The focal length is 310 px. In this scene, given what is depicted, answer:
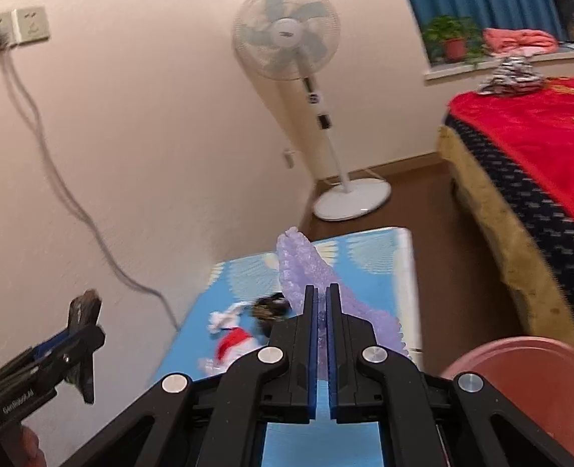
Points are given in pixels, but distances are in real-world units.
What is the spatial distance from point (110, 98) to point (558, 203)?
83.3cm

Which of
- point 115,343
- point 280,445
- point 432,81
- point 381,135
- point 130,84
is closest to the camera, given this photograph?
point 280,445

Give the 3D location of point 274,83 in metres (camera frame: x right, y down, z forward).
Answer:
(-0.080, -0.771, 1.460)

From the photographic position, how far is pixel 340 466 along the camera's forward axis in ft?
0.90

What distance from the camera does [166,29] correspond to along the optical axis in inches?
28.18

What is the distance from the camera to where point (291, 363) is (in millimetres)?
82

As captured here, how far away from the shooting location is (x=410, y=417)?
0.06 m

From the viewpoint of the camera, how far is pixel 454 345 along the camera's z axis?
2.343 ft

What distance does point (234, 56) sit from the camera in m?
1.10

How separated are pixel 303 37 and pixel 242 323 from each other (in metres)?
1.09

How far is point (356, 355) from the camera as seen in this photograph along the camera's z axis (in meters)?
0.08

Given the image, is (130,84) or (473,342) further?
(473,342)

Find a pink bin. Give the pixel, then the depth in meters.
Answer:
[547, 393], 0.277 meters

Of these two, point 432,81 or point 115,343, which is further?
point 432,81

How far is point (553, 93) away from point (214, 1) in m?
1.31

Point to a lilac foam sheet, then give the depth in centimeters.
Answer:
(306,268), 16.2 centimeters

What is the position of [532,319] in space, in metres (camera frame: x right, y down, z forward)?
(0.424, 0.159, 0.399)

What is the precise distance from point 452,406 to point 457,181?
1127 millimetres

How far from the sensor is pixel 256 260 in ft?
2.36
